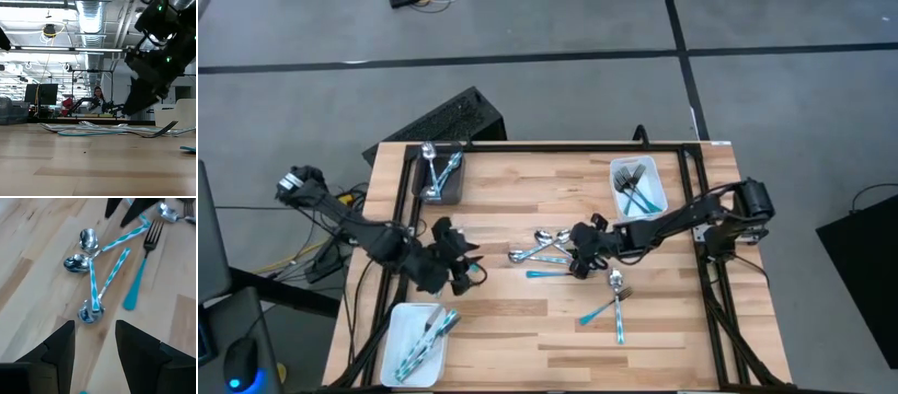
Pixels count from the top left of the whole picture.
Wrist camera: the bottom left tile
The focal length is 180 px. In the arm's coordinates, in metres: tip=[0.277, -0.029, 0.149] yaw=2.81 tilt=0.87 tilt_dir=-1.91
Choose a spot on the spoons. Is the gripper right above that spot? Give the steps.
Spoons: at (91, 314)
Spot straight below the gripper: (86, 367)
Offset right in the picture ≈ 0.007 m
Offset up in the picture ≈ 0.073 m
Picture right, in the arm's axes = (cos(yaw), sin(yaw)) = (cos(2.81), sin(2.81)) = (-0.946, 0.326)
Picture up, in the arm's axes = (-sin(yaw), cos(yaw)) = (-0.326, -0.946)
Move = offset right × picture right + offset up × picture up = 0.007 × (-0.946, 0.326) + 0.073 × (-0.326, -0.946) = (-0.030, -0.067) m
Goal = tip + move = (0.277, -0.029) + (-0.030, -0.067) = (0.247, -0.096) m
Length of the move = √((-0.030)² + (-0.067)²) = 0.073 m
Lined up (within 0.02 m)? 0.073 ≥ 0.02, so no
